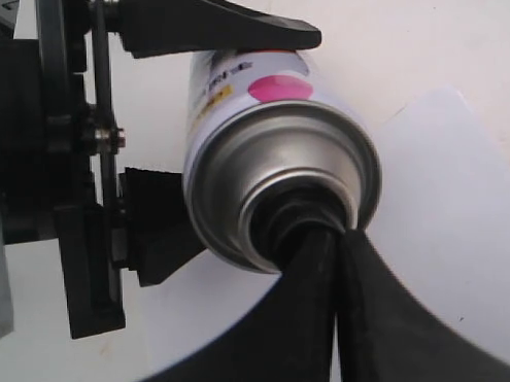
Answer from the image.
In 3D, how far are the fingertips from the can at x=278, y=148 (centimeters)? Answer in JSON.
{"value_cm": 4}

